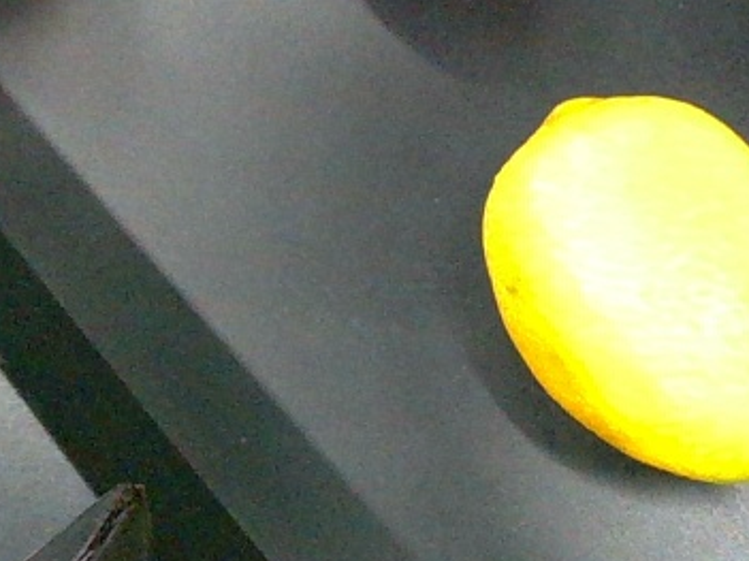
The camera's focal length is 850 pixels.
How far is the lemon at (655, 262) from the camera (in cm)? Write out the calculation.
Actual size: about 7.3 cm
Endpoints: (655, 97), (655, 466)
Size in pixels = 466 - 97 = 369 px
Distance = focal length * actual size / size in pixels = 850 * 7.3 / 369 = 16.8 cm
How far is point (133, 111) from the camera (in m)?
0.241
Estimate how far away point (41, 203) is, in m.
0.235
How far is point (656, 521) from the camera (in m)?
0.196
